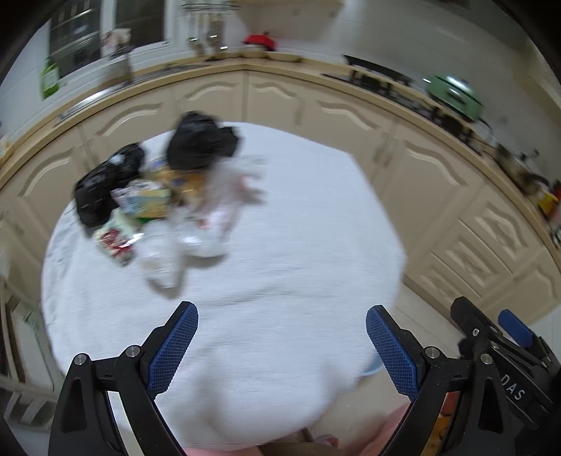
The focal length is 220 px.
Straight-line distance, the spot at <462, 234> to the spot at <231, 258>? Report lengths in millimetres. A rough figure will do.
Answer: Close to 949 millimeters.
ok so the spot at <389, 228> and the spot at <448, 165>, which one is further away from the camera in this shot
Answer: The spot at <448, 165>, by depth.
Compare the spot at <127, 160> with the spot at <462, 234>: which one is closer to the camera?
Answer: It looks like the spot at <127, 160> is nearer.
Which is farther out, the spot at <294, 256> or the spot at <465, 261>?
Answer: the spot at <465, 261>
Could you estimate how far the spot at <231, 258> is from the camera? Report lengths in millimetres. A rough figure will do.
Answer: The depth is 253 millimeters.
Tell me how far it is between the spot at <294, 256> and the spot at <448, 165>. Report lengths in millimetres. A rough figure will do.
Answer: Around 765 millimeters.
